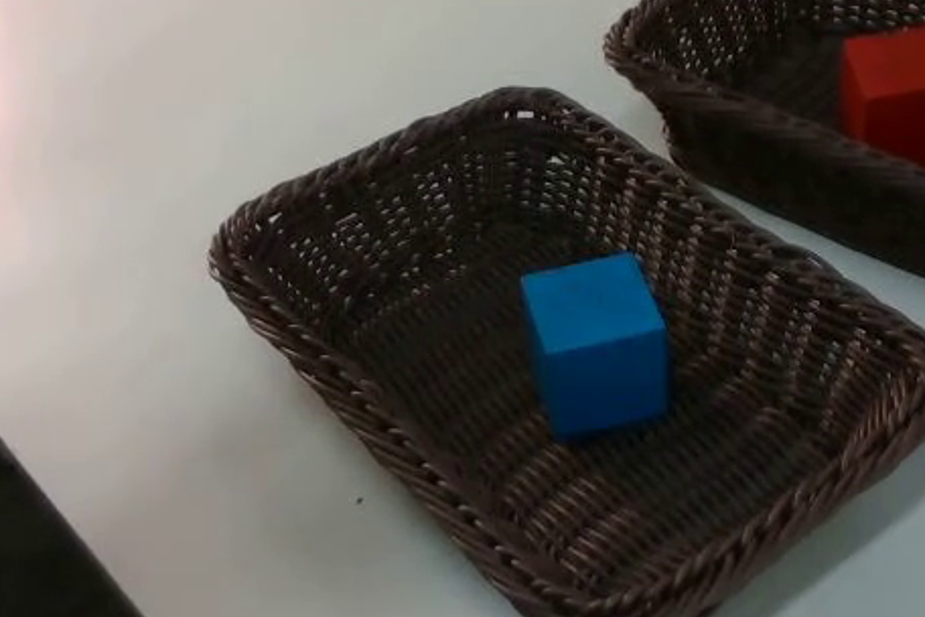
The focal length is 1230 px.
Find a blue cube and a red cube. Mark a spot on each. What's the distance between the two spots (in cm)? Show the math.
Blue cube: pixel (601, 356), depth ≈ 48.5 cm
Red cube: pixel (903, 78), depth ≈ 57.7 cm
Offset in the image plane ≈ 19.7 cm
Depth offset = 57.7 - 48.5 = 9.2 cm
Total distance = √(offset in the image plane² + depth offset²) = √(19.7² + 9.2²) = 21.7 cm
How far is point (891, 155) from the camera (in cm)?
59.5
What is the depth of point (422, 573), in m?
0.49
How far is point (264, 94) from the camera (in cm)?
73.0
